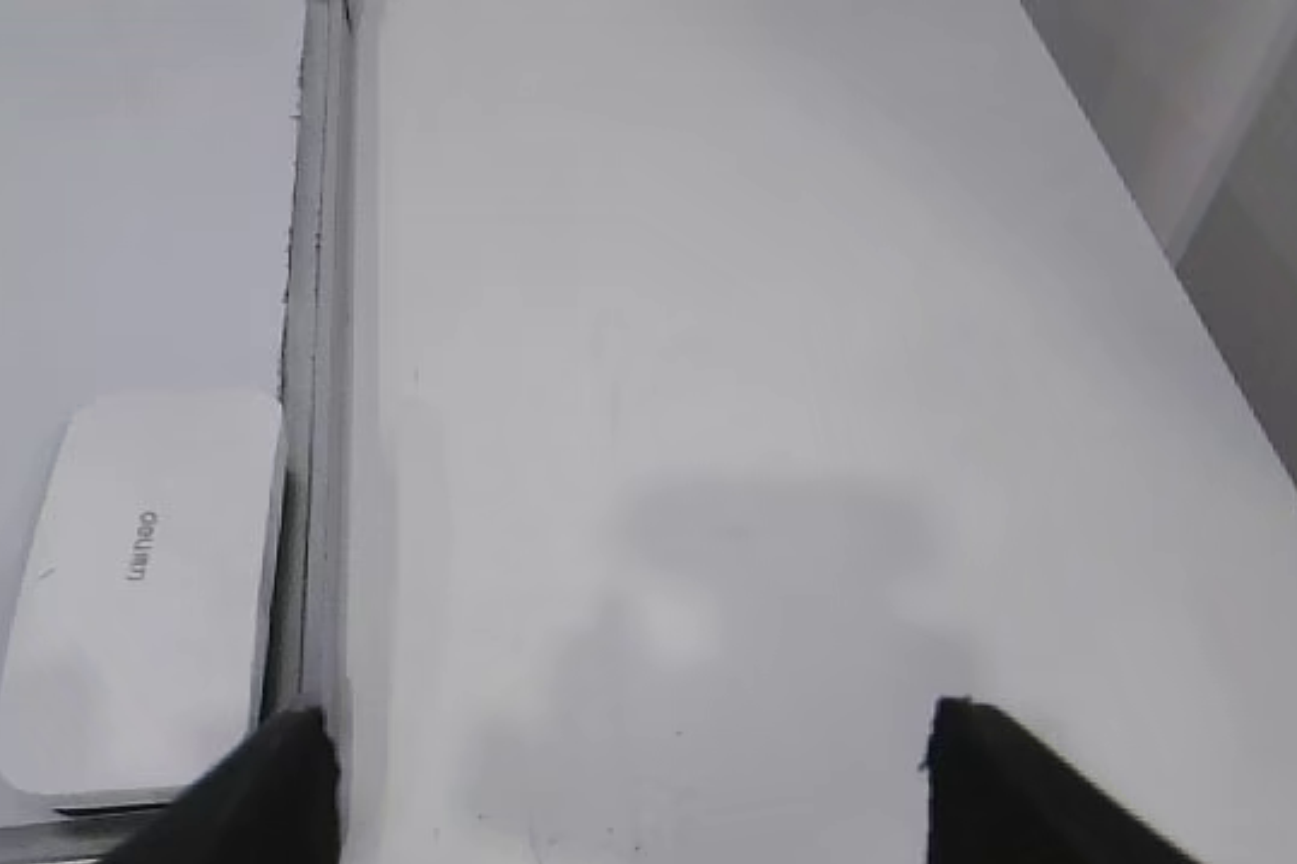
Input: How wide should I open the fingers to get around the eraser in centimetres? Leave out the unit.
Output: 6.4
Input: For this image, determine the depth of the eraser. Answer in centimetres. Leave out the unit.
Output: 30.9
